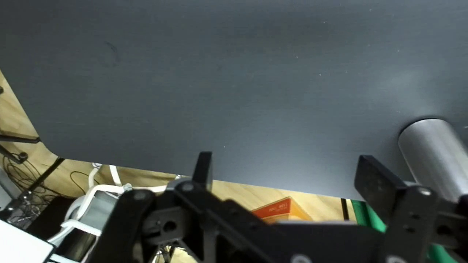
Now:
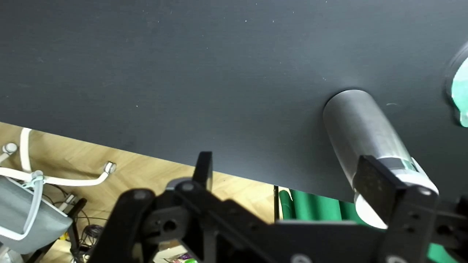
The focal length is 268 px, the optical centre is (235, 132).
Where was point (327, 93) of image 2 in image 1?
[402, 122]
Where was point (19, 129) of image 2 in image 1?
hidden
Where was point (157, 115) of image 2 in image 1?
[241, 152]
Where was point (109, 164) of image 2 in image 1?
hidden
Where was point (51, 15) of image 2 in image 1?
[152, 88]
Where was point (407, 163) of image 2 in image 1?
out of view
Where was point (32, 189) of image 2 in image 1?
hidden
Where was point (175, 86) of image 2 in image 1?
[256, 129]
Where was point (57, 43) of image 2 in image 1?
[158, 107]
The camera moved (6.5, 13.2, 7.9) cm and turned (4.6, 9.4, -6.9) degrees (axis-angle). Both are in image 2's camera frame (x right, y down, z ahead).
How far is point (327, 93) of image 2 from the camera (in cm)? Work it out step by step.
Match in image 1: (402, 122)
Lens distortion: small
Without the rotation = (402, 122) rotated by (-4.6, -9.4, 6.9) degrees = (345, 160)
Parallax in y = 160 - 93 = 67 px
Pixels from centre = 160 - 132 = 28 px
Depth = (focal length × move down - pixels from centre × move ahead) / parallax = (268 × 13.2 - 28 × 7.9) / 67 = (3537.6 - 221.2) / 67 = 3316.4 / 67 = 49.5 cm
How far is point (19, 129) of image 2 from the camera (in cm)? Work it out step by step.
Match in image 1: hidden, so can't triangulate
Depth ≈ 158.4 cm
